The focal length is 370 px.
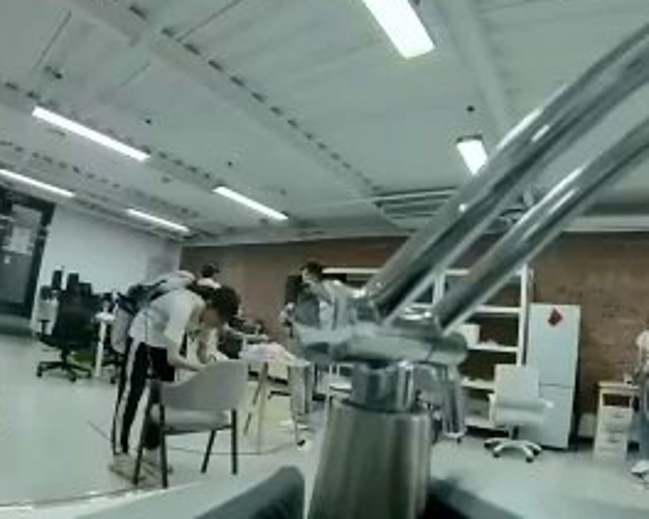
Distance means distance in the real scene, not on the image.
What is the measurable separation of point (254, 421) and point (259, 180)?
311.2 centimetres

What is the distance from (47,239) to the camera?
4306mm

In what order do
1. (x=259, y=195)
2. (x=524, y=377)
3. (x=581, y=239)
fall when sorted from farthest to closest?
(x=259, y=195)
(x=581, y=239)
(x=524, y=377)

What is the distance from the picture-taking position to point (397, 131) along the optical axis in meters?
3.380

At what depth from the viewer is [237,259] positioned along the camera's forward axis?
537.0cm

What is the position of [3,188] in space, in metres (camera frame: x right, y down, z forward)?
(-4.339, -1.001, 4.129)

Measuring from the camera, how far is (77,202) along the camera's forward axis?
4.566m

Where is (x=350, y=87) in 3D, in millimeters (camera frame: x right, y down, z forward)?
(199, -1388, 2836)

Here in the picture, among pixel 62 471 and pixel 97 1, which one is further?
pixel 97 1

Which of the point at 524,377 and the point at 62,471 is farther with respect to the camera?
the point at 524,377

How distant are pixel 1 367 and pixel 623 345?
7.020m

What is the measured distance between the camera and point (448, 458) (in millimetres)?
2830

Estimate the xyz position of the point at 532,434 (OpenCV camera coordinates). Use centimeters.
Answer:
(214.6, 180.5, 327.9)

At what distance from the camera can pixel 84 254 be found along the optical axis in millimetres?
4572

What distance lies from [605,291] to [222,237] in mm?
5178

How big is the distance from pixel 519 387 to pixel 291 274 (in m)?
3.221

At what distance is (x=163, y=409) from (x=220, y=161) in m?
3.489

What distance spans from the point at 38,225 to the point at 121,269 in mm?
1366

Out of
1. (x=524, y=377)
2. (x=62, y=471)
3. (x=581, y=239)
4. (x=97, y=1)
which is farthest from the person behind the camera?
(x=581, y=239)

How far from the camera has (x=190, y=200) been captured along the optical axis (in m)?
5.040

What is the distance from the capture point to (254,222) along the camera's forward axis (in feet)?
17.048

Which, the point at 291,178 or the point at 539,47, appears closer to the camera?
the point at 539,47

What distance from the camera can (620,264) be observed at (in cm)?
365.6
